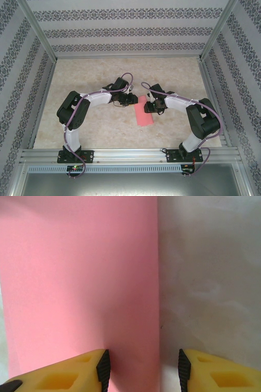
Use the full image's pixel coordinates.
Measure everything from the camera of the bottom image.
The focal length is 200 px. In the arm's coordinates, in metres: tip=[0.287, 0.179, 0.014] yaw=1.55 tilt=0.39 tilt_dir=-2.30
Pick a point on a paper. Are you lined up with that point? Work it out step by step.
Paper: at (76, 259)
Spot straight below the gripper: (146, 354)
Gap right in the picture ≈ -0.035 m
Gap up in the picture ≈ 0.045 m
Picture right, in the arm's axes = (cos(yaw), sin(yaw)) = (cos(1.55), sin(1.55)) = (0.021, 1.000)
Picture up, in the arm's axes = (-sin(yaw), cos(yaw)) = (-1.000, 0.021)
Move = gap right × picture right + gap up × picture up = -0.035 × (0.021, 1.000) + 0.045 × (-1.000, 0.021) = (-0.046, -0.034) m
Goal = tip + move = (0.287, 0.179) + (-0.046, -0.034) = (0.241, 0.145) m
Distance to move = √((-0.046)² + (-0.034)²) = 0.057 m
Lined up (within 0.02 m)? 0.057 ≥ 0.02, so no
